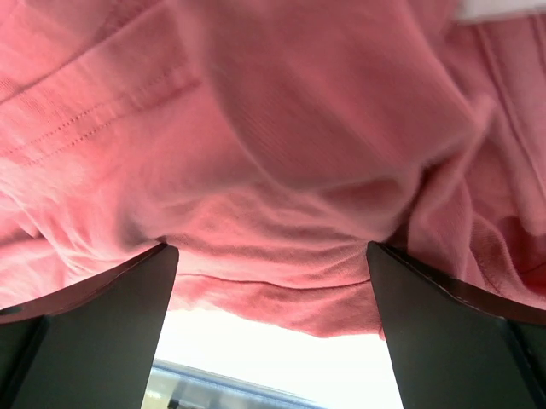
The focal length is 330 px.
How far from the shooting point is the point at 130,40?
0.410 ft

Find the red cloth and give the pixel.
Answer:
[273,145]

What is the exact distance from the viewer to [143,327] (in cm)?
11.3

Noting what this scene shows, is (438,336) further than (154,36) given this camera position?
No

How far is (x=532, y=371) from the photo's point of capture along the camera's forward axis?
0.187 feet

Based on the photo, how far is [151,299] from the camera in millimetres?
120

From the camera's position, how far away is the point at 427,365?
0.092m

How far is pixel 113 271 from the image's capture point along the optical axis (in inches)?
4.16

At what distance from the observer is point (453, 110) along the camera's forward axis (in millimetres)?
97

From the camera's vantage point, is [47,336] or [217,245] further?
[217,245]

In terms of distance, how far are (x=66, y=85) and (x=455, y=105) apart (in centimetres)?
15.0

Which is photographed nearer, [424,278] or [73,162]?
[424,278]

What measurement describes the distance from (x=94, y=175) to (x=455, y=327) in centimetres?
15.6

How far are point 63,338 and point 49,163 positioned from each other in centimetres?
11.8

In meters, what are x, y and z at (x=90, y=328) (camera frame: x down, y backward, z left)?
(0.030, -0.081, 0.045)

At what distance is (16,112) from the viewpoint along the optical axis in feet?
0.491

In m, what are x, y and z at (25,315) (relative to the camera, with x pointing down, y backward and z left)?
(0.022, -0.066, 0.050)

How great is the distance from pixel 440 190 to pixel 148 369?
0.118 m
